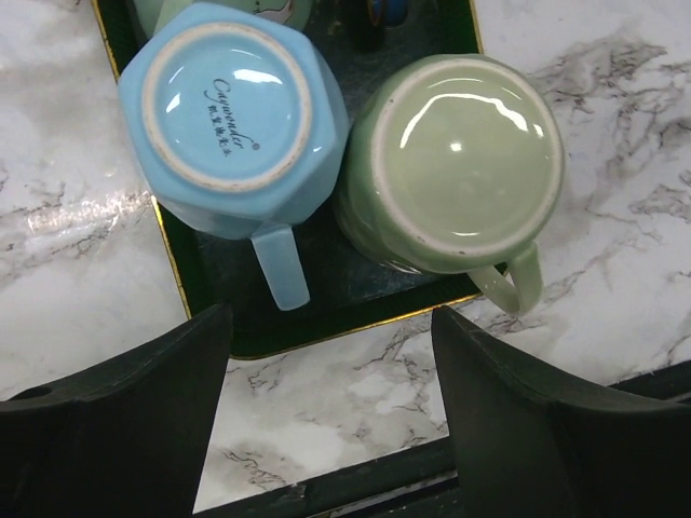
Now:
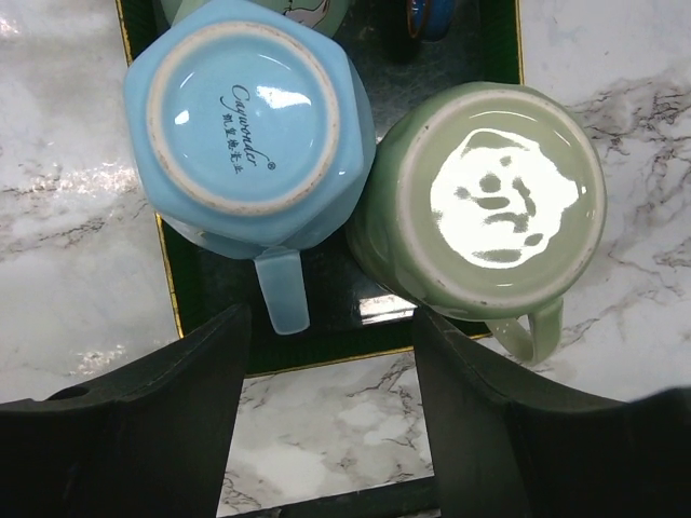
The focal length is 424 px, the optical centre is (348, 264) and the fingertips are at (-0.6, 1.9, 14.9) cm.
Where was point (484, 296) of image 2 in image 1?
[461, 246]
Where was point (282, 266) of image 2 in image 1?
[277, 241]
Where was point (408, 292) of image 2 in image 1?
[394, 254]
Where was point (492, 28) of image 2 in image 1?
[449, 9]
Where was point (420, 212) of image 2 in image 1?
[394, 176]
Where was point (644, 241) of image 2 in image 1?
[617, 192]
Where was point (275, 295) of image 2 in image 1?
[274, 269]
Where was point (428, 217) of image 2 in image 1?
[401, 180]
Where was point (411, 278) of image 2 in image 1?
[395, 239]
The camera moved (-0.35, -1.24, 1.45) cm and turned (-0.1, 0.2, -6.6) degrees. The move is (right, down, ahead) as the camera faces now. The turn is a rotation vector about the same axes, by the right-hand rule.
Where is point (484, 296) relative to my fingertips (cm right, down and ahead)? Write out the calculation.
Same point in image 1: (461, 246)
Lens distortion: small
Without the rotation = (461, 246) rotated by (0.1, -0.2, 6.6) degrees = (461, 258)
Disparity in y = 258 - 296 = -38 px
Pixels from centre = 258 - 264 = -6 px
Depth = (focal length * move down - pixels from centre * move ahead) / disparity = (424 * (-1.24) - (-6) * 1.45) / (-38) = (-525.76 - (-8.7)) / (-38) = -517.06 / (-38) = 13.6 cm
Right of the camera = (x - centre x) * depth / focal length = (484 - 348) * 13.6 / 424 = 4.4 cm
Down from the camera = (y - centre y) * depth / focal length = (296 - 264) * 13.6 / 424 = 1.0 cm
From the fingertips = (right, down, depth) - fingertips = (4.4, 1.0, 13.6) - (-0.6, 1.9, 14.9) = (5.0, -0.9, -1.3) cm
Is that point where the fingertips would close? no
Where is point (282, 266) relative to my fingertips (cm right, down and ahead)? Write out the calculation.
Same point in image 1: (277, 241)
Lens distortion: small
Without the rotation = (277, 241) rotated by (0.1, -0.2, 6.6) degrees = (279, 232)
Disparity in y = 232 - 266 = -34 px
Pixels from centre = 232 - 264 = -32 px
Depth = (focal length * move down - pixels from centre * move ahead) / disparity = (424 * (-1.24) - (-32) * 1.45) / (-34) = (-525.76 - (-46.4)) / (-34) = -479.36 / (-34) = 14.1 cm
Right of the camera = (x - centre x) * depth / focal length = (282 - 348) * 14.1 / 424 = -2.2 cm
Down from the camera = (y - centre y) * depth / focal length = (266 - 264) * 14.1 / 424 = 0.1 cm
From the fingertips = (right, down, depth) - fingertips = (-2.2, 0.1, 14.1) - (-0.6, 1.9, 14.9) = (-1.6, -1.8, -0.8) cm
Is that point where the fingertips would close? maybe
